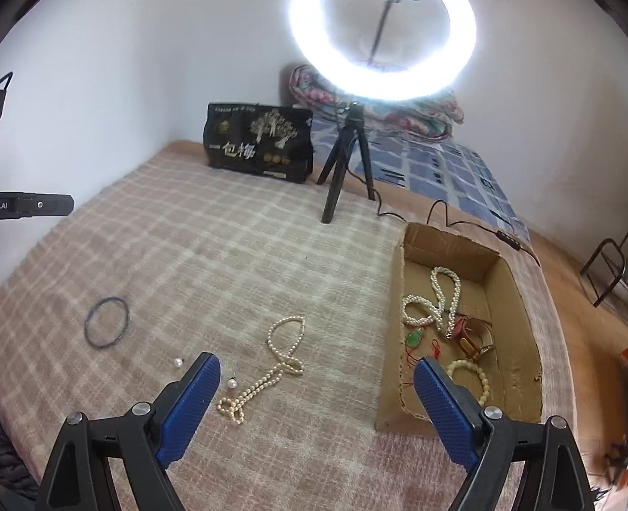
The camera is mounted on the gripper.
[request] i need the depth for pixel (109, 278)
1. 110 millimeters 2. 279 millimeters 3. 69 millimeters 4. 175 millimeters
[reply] 2
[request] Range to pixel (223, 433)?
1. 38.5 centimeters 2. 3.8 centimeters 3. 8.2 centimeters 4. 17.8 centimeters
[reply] 4
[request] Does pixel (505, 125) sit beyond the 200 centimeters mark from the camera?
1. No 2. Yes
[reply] 1
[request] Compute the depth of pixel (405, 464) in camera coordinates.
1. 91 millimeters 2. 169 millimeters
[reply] 2
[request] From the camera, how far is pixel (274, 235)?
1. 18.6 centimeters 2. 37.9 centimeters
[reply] 2
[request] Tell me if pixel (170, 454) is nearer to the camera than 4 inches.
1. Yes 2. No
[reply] 1
